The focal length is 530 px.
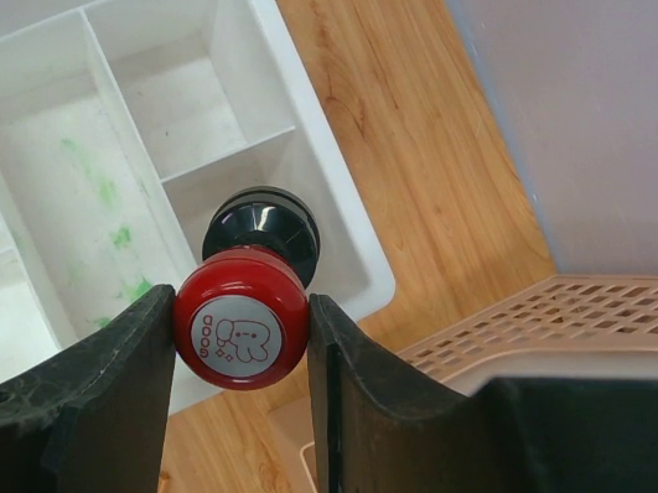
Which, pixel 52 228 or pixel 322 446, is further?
pixel 52 228

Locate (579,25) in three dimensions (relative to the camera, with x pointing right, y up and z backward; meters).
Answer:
(0.191, 0.171, -0.432)

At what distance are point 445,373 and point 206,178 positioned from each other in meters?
0.289

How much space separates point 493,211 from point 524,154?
0.061 metres

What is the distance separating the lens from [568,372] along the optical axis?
0.373 m

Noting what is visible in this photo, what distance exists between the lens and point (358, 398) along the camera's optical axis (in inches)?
2.99

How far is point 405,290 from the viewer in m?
0.495

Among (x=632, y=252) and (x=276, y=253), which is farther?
(x=632, y=252)

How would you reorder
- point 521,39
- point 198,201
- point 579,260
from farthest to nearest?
1. point 579,260
2. point 521,39
3. point 198,201

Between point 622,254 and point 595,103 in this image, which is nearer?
point 595,103

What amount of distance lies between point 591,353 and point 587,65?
224mm

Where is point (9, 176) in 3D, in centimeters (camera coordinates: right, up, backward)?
(-12.7, 2.8, -19.6)

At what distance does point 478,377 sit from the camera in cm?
40.2

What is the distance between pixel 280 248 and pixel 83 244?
9.6cm

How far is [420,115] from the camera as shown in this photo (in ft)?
1.671

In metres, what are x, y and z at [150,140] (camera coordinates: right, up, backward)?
(-0.076, 0.045, -0.219)

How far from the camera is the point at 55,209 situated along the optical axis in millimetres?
203

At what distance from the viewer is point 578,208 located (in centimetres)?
50.8

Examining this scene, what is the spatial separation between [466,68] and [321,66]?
151 millimetres

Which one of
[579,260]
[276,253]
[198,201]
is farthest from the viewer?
[579,260]

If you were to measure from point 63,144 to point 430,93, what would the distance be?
1.261ft

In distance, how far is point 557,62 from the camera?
1.514 ft

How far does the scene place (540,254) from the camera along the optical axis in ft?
1.817
